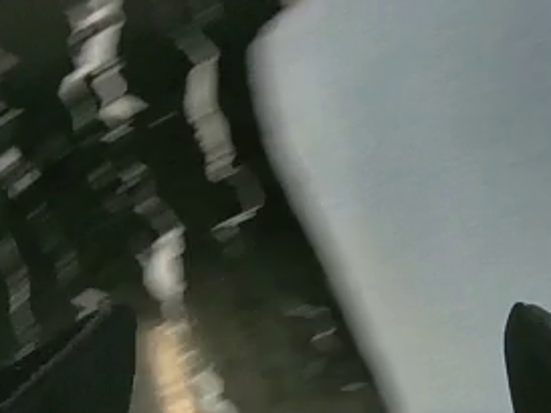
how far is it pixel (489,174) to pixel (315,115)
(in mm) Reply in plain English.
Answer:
Close to 55 millimeters.
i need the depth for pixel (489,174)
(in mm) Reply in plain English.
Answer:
I'd say 232 millimeters.
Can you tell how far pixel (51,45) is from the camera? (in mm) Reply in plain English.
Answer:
That's 346 millimeters.
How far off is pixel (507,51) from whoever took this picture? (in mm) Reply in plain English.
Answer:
Approximately 225 millimeters.
